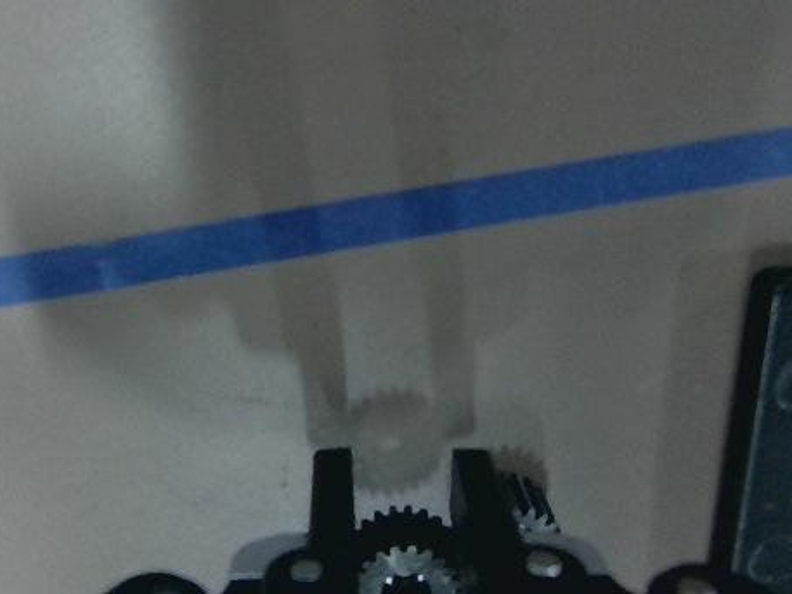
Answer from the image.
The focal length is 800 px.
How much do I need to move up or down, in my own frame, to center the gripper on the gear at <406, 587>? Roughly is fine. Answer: 0.01 m down
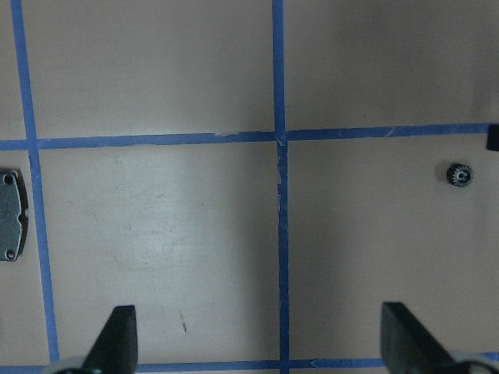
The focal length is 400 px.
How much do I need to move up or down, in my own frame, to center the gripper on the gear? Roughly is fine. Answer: 0.03 m up
